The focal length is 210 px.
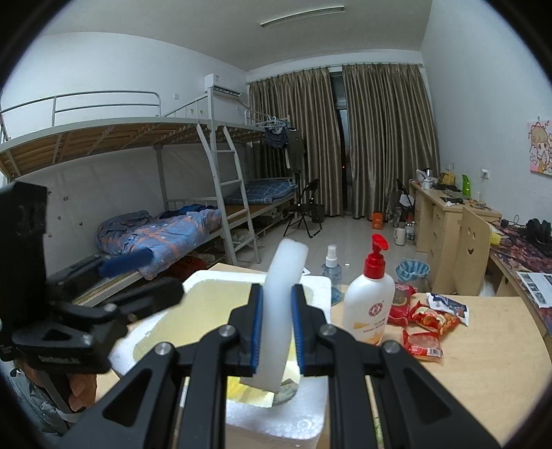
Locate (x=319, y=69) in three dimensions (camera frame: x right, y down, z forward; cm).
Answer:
(75.7, -288.7, 279.1)

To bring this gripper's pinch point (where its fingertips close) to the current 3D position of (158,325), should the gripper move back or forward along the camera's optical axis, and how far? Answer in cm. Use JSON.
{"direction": "forward", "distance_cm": 4.0}

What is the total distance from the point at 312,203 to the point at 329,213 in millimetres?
643

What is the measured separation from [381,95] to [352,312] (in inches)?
143.59

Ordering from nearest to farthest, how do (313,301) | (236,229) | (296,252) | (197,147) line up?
1. (296,252)
2. (313,301)
3. (236,229)
4. (197,147)

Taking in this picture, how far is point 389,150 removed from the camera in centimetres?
279.2

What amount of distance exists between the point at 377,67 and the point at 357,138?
55.46 inches

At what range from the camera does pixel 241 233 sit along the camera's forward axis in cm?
241.5

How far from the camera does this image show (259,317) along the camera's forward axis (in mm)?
93

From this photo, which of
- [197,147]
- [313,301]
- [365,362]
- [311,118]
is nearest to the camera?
[365,362]

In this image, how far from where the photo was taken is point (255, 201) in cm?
304.0

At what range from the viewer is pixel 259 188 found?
337.0 cm

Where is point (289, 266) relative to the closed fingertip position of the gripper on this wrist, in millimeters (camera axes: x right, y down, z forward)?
(8, -16, 12)

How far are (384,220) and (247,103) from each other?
3.37 metres

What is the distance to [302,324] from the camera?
0.09 meters

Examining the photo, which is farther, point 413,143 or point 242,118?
point 242,118

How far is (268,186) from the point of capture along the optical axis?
339.2 centimetres

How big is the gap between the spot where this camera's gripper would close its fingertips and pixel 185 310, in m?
0.14

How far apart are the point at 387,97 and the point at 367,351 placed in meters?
3.72

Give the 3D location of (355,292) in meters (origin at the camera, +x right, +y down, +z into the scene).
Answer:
(0.100, 0.073, 0.250)

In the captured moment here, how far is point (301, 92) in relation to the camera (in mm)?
3087

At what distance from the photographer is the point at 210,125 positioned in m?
1.70

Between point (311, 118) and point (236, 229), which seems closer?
point (236, 229)

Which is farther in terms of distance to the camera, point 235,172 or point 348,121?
point 235,172

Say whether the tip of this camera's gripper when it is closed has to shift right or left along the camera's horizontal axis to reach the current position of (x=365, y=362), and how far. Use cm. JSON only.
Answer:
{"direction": "right", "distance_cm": 3.3}

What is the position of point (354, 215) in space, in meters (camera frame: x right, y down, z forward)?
(1.316, -0.349, 3.416)

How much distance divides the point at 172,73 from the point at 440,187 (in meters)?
3.83
